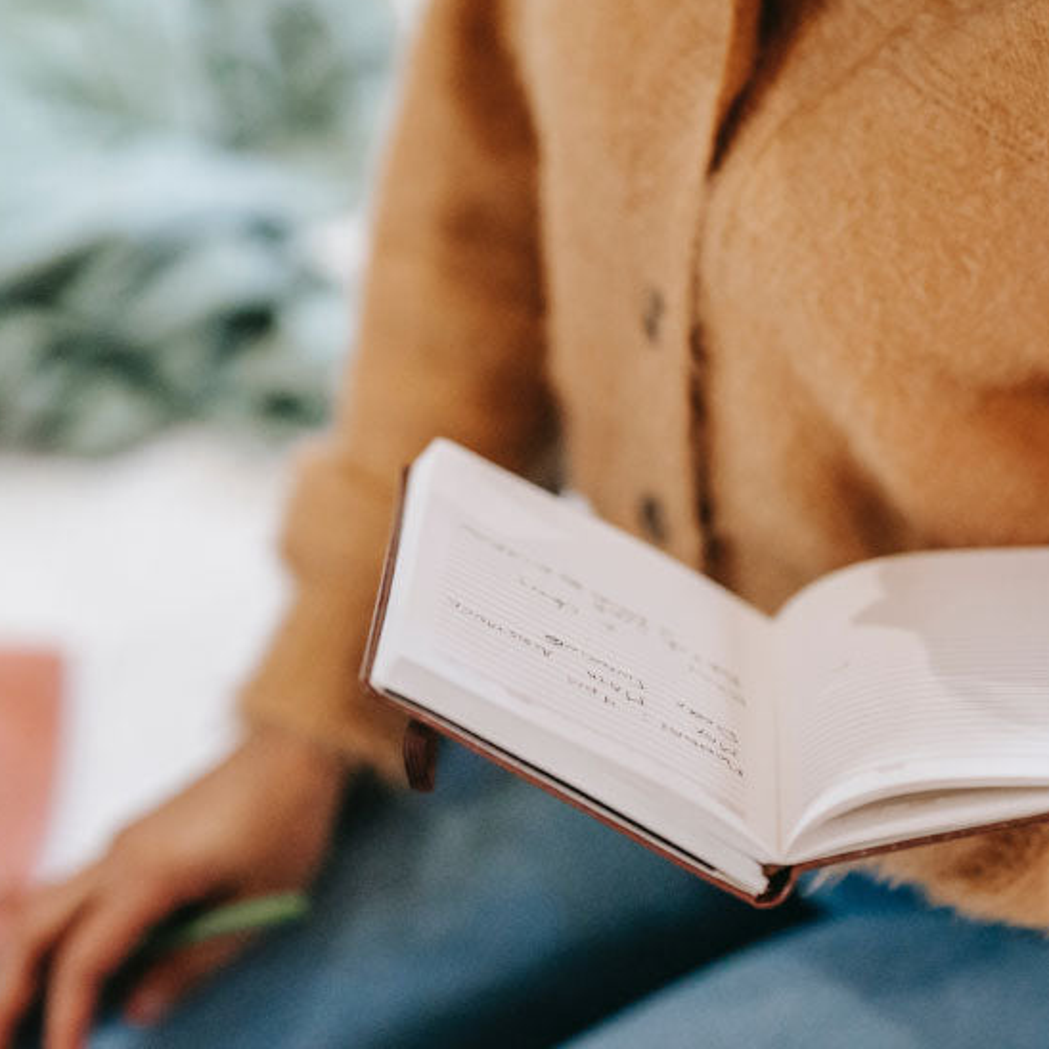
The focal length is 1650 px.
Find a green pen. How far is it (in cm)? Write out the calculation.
Pixel: (226, 921)
Opposite edges: (140, 948), (309, 898)
Size in the image = sqrt((309 - 140)^2 + (948 - 898)^2) = 176 px
Physical size ≈ 6.2 cm
Depth = focal length * physical size / size in the image = 1650 * 6.2 / 176 = 58.1 cm
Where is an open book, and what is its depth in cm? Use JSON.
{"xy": [793, 686], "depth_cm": 45.1}
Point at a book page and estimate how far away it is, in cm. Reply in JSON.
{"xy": [992, 676], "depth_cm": 43.2}
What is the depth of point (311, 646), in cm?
57.1
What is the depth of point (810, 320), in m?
0.45
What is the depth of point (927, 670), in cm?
43.3
